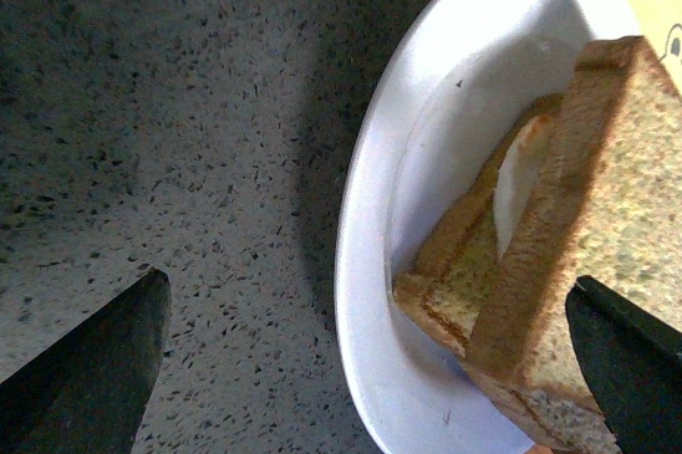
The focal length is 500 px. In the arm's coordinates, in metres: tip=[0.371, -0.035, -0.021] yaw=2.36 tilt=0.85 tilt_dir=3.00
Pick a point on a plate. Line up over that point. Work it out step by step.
Plate: pixel (361, 253)
Where the gripper would land: (225, 249)
Offset right in the image ≈ 0.029 m
Offset up in the image ≈ -0.001 m
Image right, in the arm's axes = (cos(yaw), sin(yaw)) = (cos(2.36), sin(2.36)) = (-0.710, 0.704)
Image up, in the arm's axes = (-sin(yaw), cos(yaw)) = (-0.704, -0.710)
Move = offset right × image right + offset up × image up = 0.029 × (-0.710, 0.704) + (-0.001) × (-0.704, -0.710) = (-0.020, 0.021) m
Target = tip + move = (0.371, -0.035) + (-0.020, 0.021) = (0.351, -0.014) m
Distance to move = √((-0.020)² + 0.021²) = 0.029 m
Lined up already (within 0.02 m)? 0.029 ≥ 0.02, so no
